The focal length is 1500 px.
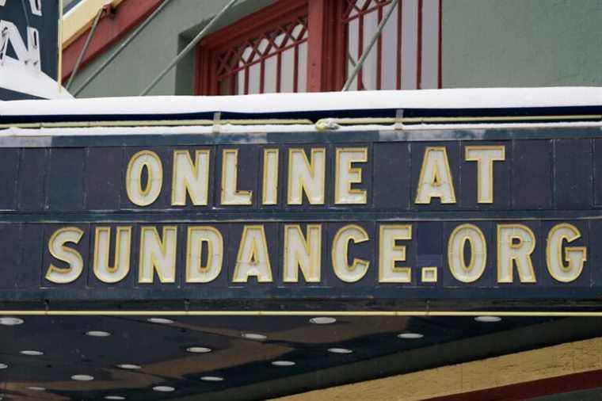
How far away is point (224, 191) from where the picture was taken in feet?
43.3

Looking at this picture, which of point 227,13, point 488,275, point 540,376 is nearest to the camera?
point 488,275

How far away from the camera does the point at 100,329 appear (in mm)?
14227

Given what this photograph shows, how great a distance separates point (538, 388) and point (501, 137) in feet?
10.6

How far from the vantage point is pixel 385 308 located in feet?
42.3

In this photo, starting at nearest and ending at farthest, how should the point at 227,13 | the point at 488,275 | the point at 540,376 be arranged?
1. the point at 488,275
2. the point at 540,376
3. the point at 227,13

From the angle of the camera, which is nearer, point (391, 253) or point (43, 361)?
point (391, 253)

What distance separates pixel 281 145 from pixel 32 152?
2318 millimetres

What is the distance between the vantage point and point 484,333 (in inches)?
578

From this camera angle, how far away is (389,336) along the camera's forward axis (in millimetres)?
14414

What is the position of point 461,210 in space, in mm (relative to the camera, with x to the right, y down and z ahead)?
(1367, 84, 12766)

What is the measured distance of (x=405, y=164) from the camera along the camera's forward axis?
12953 mm

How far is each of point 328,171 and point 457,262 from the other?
1397 mm

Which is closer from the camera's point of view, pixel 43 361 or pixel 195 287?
pixel 195 287

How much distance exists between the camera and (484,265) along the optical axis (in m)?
12.6

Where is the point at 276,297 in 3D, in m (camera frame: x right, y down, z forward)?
(-0.21, 0.83, 12.87)

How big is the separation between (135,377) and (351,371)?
2.34 m

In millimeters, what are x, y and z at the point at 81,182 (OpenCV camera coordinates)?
(-1973, -161, 13492)

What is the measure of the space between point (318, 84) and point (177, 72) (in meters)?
2.84

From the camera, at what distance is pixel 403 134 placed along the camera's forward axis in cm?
1301

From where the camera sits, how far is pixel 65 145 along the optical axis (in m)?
13.6

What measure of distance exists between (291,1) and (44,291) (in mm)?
7558

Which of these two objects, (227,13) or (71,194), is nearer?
(71,194)
